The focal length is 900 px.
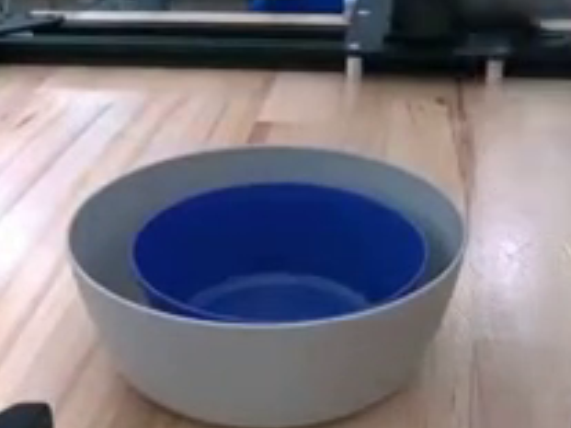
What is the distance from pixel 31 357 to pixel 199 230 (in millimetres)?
91

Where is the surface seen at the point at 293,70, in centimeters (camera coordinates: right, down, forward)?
(0.5, -11.6, 74.7)

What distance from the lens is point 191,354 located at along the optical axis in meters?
0.301

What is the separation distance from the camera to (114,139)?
0.607 metres

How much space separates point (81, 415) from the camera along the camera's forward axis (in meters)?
0.342

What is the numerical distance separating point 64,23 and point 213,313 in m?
0.503

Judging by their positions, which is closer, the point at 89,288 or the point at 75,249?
the point at 89,288

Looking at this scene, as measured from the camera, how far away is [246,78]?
2.381 ft

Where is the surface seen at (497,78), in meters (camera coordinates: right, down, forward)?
(0.164, -0.104, 0.718)

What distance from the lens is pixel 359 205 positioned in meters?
0.383

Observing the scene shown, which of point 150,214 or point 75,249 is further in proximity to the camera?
point 150,214

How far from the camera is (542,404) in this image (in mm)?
353

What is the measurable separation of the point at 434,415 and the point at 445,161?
0.844 feet

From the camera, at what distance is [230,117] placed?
25.45 inches

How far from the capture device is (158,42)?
75.9 cm

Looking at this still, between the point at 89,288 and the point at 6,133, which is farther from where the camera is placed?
the point at 6,133

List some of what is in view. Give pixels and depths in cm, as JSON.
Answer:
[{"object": "blue bowl", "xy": [277, 244], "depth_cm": 40.4}]

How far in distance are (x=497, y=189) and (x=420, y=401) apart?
0.219m
